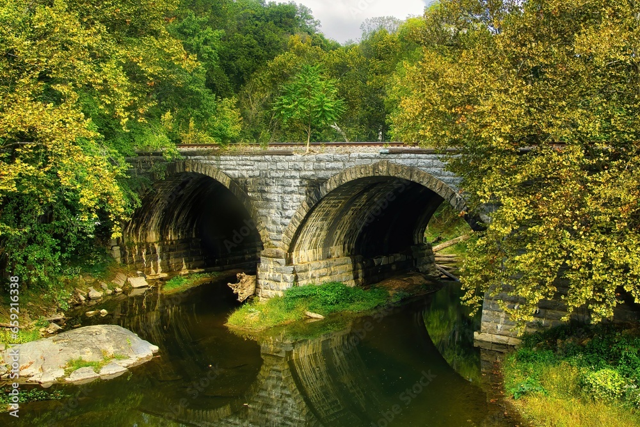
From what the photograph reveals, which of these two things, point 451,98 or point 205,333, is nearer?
point 451,98

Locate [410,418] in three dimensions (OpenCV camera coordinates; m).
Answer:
(2.34, 5.29, 13.98)

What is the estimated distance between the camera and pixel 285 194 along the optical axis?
2252cm

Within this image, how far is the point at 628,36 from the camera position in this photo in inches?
498

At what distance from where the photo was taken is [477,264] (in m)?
14.9

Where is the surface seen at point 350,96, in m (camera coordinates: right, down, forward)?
(2.34, -8.95, 41.53)

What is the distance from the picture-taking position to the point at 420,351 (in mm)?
19328

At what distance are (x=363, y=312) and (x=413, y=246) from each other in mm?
7559

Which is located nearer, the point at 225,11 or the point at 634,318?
the point at 634,318

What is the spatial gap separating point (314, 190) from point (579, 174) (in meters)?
10.9

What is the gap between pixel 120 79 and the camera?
61.2 ft

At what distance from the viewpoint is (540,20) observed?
15.2 meters

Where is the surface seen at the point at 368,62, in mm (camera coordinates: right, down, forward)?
(4253, -13121, 46969)

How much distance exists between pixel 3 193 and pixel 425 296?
19039 millimetres

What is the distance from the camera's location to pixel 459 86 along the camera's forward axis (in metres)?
15.7

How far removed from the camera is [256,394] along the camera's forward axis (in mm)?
15641

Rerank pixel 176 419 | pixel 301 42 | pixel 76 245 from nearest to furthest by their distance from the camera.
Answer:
1. pixel 176 419
2. pixel 76 245
3. pixel 301 42

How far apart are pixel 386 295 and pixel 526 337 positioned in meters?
9.49

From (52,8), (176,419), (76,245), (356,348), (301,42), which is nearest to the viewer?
(176,419)

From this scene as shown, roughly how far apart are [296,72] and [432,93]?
2870cm

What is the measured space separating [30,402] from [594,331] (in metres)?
15.5

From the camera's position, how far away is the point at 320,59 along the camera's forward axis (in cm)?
4828

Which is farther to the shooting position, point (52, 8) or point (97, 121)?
point (97, 121)
